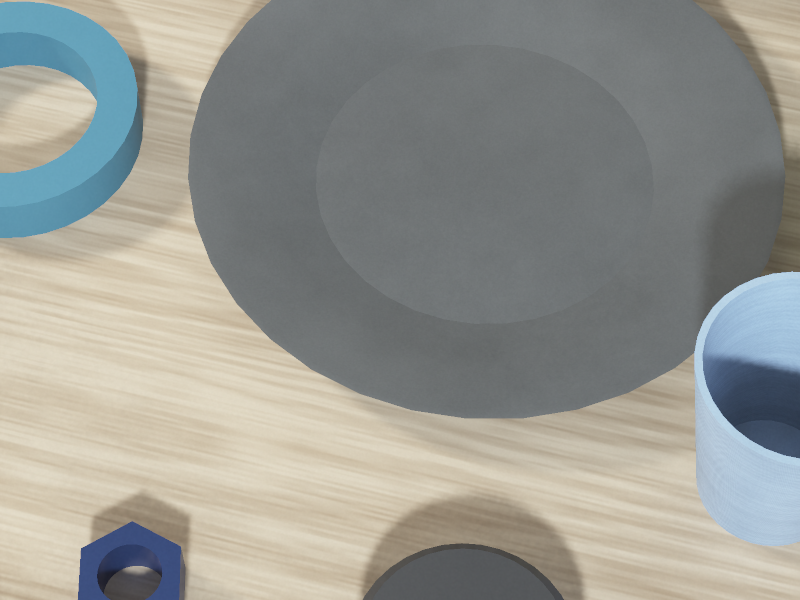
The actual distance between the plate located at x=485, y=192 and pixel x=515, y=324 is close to 2.7 in.
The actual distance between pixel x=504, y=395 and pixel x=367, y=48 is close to 7.6 in.
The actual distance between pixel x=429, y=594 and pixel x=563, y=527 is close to 3.1 in.
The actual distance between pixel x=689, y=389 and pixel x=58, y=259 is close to 10.8 in.
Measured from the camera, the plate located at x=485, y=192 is 35.8 in away.
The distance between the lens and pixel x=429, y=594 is 30.7 in.
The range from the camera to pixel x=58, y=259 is 35.3 in.
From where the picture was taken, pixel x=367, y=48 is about 37.2 in away.
